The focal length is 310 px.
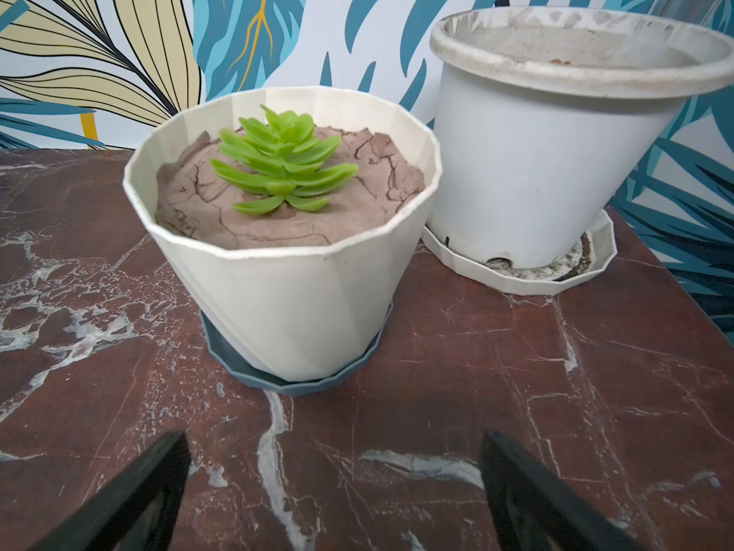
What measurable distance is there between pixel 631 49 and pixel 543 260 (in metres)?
0.154

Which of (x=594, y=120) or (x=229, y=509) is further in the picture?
(x=594, y=120)

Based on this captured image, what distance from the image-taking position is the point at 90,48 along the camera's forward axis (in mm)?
329

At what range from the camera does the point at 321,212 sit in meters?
0.148

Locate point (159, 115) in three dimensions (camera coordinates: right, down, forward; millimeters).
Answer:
(-280, -201, 383)

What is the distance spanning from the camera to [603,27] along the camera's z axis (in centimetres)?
25.8

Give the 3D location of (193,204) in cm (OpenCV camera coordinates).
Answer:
(-8.5, -3.2, 14.2)

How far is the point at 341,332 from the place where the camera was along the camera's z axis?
14.5 cm

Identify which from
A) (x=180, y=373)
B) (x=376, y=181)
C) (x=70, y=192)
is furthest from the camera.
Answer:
(x=70, y=192)

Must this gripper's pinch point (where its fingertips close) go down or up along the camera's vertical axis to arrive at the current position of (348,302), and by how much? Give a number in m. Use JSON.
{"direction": "up", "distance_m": 0.039}

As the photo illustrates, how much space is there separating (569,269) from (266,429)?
0.262 m

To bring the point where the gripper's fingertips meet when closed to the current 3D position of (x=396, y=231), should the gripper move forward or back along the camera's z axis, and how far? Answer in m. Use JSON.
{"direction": "forward", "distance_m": 0.018}

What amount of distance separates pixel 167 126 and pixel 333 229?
9.8 centimetres

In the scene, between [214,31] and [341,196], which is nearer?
[341,196]

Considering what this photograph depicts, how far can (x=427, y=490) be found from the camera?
0.551ft

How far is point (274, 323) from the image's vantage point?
0.404 ft

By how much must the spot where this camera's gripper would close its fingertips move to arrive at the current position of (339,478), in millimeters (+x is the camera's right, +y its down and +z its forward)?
(-5, 52, 72)

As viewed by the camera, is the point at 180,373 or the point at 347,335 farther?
the point at 180,373

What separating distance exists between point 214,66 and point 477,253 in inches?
14.21

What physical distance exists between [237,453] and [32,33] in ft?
1.642

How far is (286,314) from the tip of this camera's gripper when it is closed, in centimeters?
4.7

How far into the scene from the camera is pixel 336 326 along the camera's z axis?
0.137 metres

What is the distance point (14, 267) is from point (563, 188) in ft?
1.443

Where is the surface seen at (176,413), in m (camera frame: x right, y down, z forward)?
(-0.117, 0.079, 0.178)

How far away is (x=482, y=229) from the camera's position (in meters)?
0.250

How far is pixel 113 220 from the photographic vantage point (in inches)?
11.28

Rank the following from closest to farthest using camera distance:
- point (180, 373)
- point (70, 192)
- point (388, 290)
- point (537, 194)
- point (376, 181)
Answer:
1. point (388, 290)
2. point (376, 181)
3. point (180, 373)
4. point (537, 194)
5. point (70, 192)
